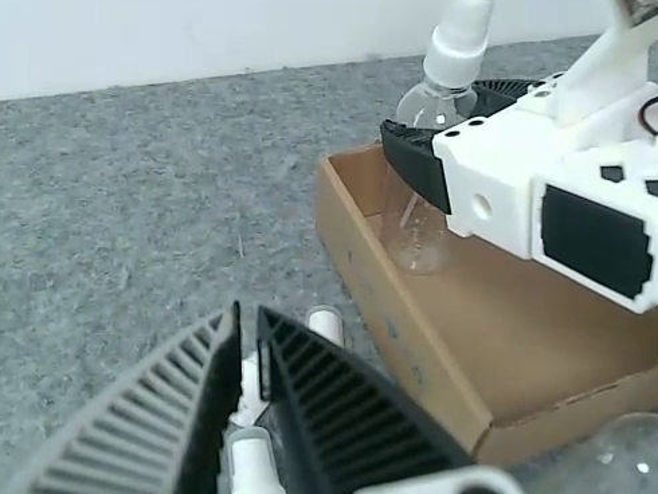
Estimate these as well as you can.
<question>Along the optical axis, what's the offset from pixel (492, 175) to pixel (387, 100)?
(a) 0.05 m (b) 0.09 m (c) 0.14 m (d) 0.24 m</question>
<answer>d</answer>
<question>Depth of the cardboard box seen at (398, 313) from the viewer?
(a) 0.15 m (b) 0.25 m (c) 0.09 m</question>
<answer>b</answer>
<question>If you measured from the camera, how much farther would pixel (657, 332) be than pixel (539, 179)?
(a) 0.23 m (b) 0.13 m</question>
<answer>b</answer>
